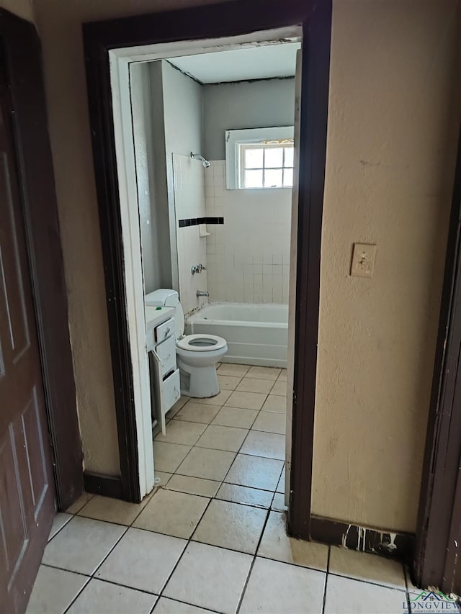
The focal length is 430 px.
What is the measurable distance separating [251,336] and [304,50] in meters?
2.63

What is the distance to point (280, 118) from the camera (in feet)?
12.8

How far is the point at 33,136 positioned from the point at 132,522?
1663 mm

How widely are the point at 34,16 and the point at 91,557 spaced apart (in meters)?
2.11

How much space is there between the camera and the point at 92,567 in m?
1.67

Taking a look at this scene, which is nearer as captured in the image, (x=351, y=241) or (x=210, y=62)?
(x=351, y=241)

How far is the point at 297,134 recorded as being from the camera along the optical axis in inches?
60.3

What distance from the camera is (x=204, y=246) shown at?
14.0 feet

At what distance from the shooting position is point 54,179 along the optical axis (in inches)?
68.9

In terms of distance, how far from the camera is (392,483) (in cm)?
165

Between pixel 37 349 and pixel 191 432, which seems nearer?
pixel 37 349

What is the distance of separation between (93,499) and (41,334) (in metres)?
0.87

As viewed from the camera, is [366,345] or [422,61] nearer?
[422,61]

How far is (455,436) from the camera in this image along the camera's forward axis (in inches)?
56.1

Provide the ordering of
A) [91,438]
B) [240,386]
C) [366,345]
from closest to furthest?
1. [366,345]
2. [91,438]
3. [240,386]

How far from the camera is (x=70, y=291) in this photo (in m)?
1.87

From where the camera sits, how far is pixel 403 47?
4.33ft

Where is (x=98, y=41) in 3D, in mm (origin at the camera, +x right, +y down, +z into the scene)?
(-482, -969, 1560)

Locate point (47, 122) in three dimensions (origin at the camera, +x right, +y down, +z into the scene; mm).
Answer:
(-727, -732, 1697)

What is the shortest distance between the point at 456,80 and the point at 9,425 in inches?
70.5

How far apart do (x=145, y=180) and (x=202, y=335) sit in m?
1.27

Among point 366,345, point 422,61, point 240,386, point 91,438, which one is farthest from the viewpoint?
point 240,386

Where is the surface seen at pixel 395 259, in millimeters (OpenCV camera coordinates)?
(565, -163, 1469)
